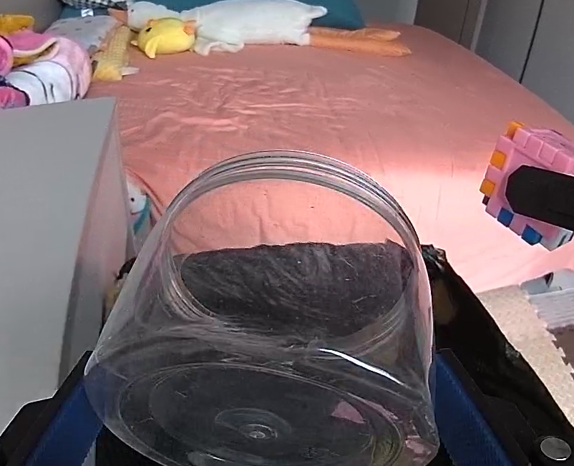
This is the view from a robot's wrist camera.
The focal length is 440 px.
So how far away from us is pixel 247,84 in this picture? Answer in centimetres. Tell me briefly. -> The camera is 123.2 centimeters from pixel 247,84.
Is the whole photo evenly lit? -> No, part of the pink bedding is brightly lit while other areas are dimmer.
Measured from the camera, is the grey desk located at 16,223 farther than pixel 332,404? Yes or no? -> yes
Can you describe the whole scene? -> A large transparent container fills the front of the view, above what looks like a black plastic bag. A pale grey surface stands on the left, and a colourful cube made of small blocks is partly hidden by a dark shape on the right. Behind them is a bed with a salmon-pink cover and several plush toys at the far end.
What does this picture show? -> A clear, round plastic or glass container is held over a black bag, with a pink-covered bed and soft toys behind it.
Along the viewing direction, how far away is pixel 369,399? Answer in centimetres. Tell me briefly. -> About 8.9 centimeters.
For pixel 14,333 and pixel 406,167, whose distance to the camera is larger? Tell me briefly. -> Farther: pixel 406,167
